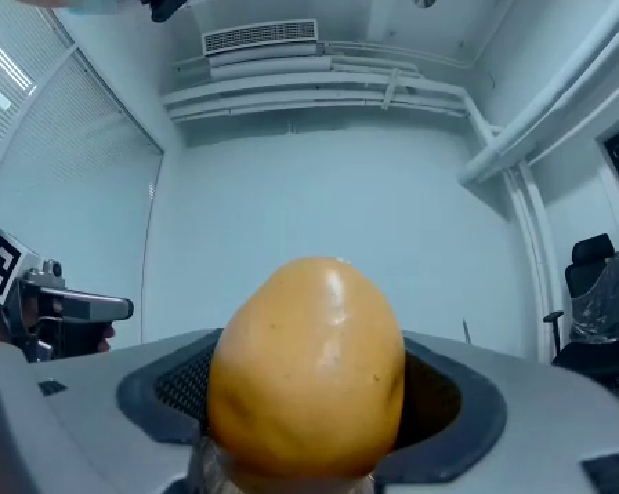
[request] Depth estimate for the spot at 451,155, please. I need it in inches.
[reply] 73.2
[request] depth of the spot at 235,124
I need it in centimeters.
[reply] 193.5
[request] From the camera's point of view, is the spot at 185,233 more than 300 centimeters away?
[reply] No
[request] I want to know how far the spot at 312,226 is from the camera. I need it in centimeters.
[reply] 167.7
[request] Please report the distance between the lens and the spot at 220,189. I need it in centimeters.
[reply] 175.5
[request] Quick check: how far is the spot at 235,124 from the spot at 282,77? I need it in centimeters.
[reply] 79.9
